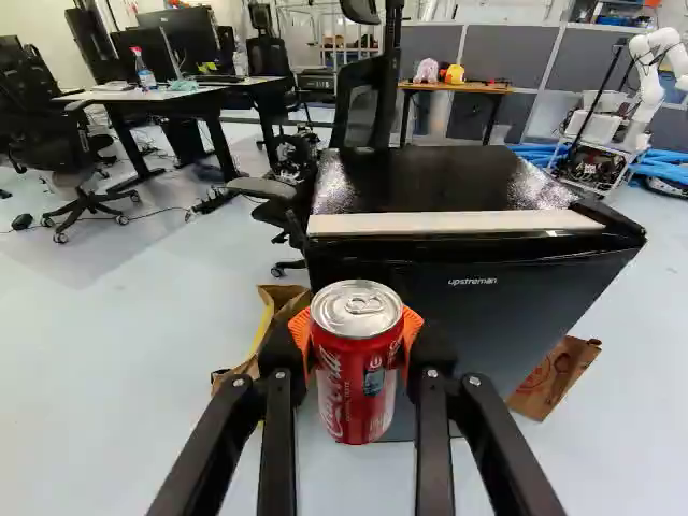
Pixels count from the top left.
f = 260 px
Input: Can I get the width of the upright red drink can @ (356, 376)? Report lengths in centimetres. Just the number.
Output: 4.5
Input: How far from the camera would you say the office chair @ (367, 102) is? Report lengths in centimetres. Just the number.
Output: 75.9
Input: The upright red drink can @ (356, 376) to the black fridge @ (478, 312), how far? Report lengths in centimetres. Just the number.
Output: 33.3
